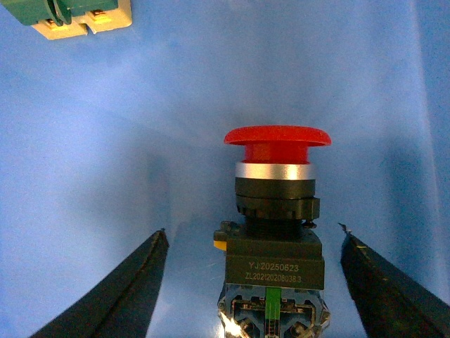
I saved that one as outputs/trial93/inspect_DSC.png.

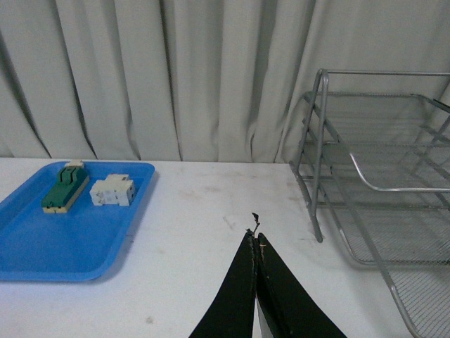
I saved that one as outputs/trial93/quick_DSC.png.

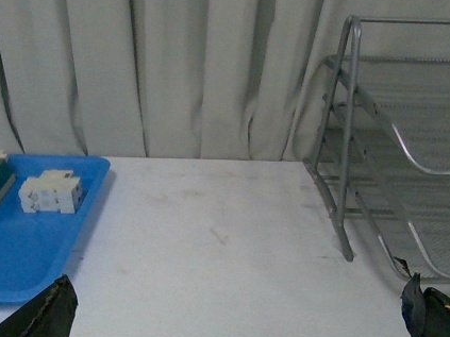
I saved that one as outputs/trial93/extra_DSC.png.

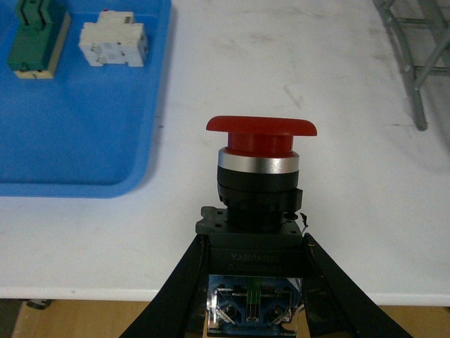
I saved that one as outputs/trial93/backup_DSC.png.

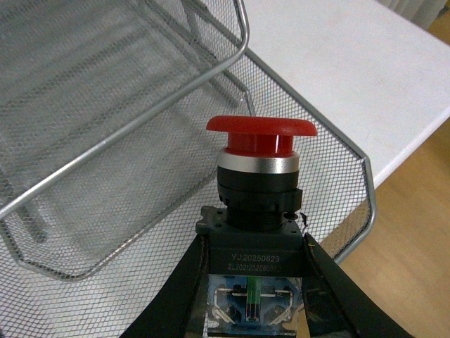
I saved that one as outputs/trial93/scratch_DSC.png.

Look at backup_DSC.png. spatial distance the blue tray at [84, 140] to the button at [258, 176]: 30 centimetres
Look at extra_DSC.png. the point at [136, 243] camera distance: 53 centimetres
